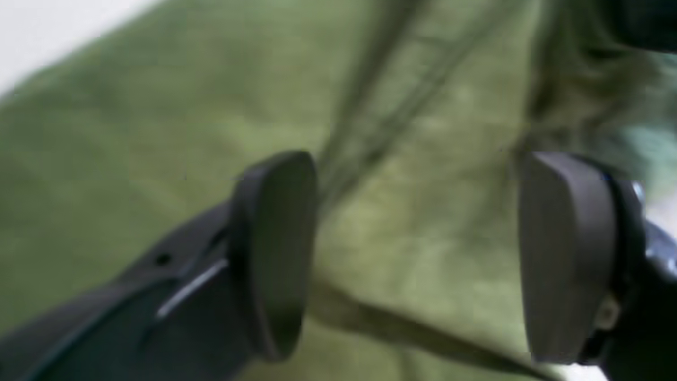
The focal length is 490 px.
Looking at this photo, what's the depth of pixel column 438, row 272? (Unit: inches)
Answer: 7.1 inches
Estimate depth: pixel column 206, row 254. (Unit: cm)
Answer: 8.7 centimetres
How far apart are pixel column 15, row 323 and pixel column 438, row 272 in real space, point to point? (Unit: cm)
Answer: 13.8 centimetres
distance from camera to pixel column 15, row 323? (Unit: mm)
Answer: 169 millimetres
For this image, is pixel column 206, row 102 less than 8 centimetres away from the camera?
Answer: no
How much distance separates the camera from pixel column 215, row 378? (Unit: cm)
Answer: 8.9 centimetres
